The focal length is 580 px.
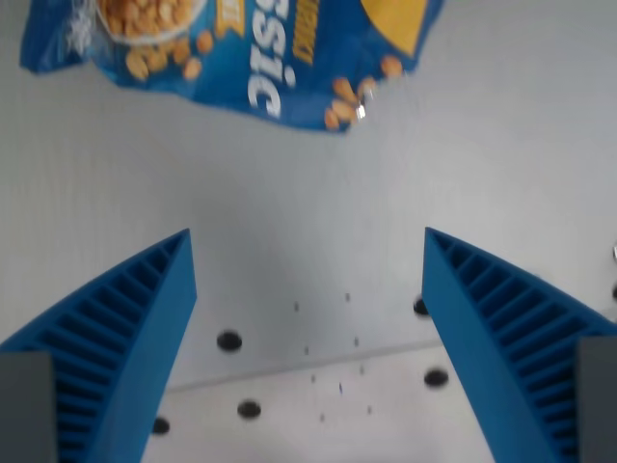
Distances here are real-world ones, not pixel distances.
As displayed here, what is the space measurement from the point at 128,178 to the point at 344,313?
0.549 feet

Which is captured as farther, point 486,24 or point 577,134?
point 577,134

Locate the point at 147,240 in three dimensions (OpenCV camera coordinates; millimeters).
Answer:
(-107, 2, 378)

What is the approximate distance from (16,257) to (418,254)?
10.31 inches

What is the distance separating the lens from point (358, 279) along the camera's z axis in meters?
0.392

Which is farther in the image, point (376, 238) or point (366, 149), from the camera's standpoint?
point (376, 238)

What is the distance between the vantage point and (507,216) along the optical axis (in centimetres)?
37.4

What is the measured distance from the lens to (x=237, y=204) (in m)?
0.369

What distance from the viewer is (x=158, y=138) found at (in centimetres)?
35.0

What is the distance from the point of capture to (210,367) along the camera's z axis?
1.379 feet

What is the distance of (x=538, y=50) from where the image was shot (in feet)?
1.093

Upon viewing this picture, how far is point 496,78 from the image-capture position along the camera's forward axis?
1.112 ft

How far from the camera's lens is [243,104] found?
1.074ft

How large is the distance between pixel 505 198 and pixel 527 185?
0.015 m

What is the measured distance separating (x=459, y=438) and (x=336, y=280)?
0.168 meters

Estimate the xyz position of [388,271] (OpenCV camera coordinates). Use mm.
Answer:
(51, 23, 390)

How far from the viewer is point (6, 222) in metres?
0.371

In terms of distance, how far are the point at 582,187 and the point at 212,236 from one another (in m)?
0.236

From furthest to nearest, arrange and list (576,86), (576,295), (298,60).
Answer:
(576,295), (576,86), (298,60)

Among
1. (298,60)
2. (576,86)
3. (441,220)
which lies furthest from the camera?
(441,220)

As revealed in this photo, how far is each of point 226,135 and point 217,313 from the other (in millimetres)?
125

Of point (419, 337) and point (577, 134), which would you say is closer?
point (577, 134)

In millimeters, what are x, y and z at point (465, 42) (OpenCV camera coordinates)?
(86, -110, 331)
